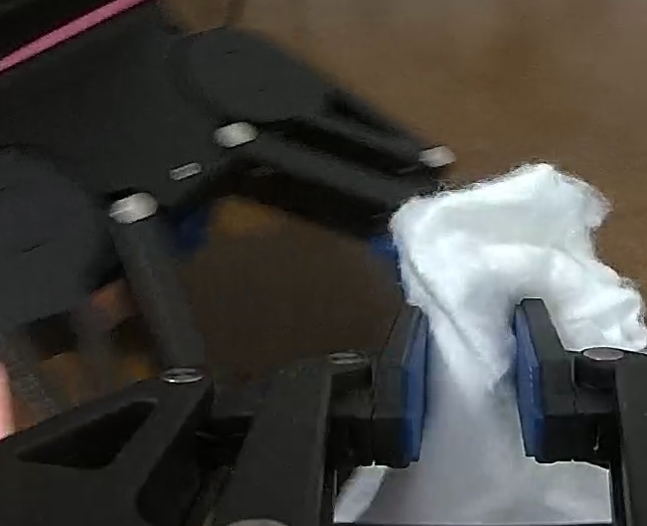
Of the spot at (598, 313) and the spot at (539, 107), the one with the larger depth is the spot at (539, 107).
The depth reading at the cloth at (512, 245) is 15.3 centimeters.
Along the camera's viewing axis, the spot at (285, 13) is 53.4 centimeters out.
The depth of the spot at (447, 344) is 14.1 centimeters.
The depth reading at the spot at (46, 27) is 17.5 centimeters.
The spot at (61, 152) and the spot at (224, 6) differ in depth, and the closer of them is the spot at (61, 152).
